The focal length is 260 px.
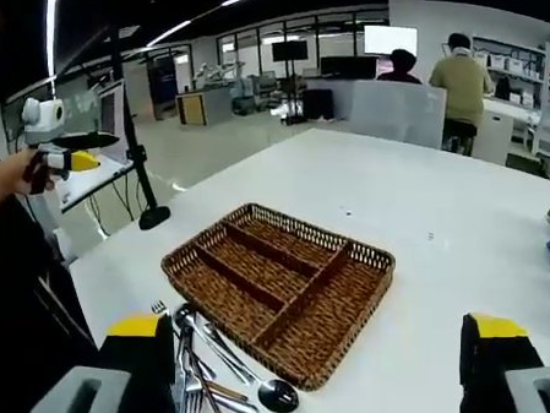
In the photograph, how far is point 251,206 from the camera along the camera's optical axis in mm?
593

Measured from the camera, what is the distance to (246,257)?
0.505 metres

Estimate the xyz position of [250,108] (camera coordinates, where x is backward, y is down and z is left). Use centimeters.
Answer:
(-546.5, -216.6, 58.4)

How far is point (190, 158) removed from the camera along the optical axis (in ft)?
11.752

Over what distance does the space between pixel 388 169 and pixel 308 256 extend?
0.482 metres

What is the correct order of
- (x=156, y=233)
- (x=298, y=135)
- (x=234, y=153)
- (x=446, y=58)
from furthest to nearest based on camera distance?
1. (x=234, y=153)
2. (x=446, y=58)
3. (x=298, y=135)
4. (x=156, y=233)

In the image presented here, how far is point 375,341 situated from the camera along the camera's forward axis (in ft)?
1.042

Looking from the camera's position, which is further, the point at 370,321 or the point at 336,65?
the point at 336,65

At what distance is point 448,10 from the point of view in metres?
2.647

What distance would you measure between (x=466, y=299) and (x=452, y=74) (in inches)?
82.48

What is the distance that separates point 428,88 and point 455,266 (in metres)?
0.852

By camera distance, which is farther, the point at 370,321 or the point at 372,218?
the point at 372,218

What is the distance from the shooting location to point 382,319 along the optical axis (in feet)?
1.142

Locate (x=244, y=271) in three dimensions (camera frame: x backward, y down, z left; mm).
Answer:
(-470, 120, 59)

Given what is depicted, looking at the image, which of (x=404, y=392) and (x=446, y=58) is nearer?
(x=404, y=392)

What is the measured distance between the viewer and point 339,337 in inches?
12.95

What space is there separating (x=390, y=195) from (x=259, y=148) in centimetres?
302.2

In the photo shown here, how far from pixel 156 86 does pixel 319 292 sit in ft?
22.787

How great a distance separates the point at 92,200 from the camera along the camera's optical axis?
2.891 metres

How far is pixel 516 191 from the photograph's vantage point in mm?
585

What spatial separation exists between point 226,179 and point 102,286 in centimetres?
51.8

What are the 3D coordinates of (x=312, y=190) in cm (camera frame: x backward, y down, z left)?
(-71.4, -4.5, -10.5)

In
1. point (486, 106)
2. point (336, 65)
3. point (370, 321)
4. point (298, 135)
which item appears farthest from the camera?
point (336, 65)
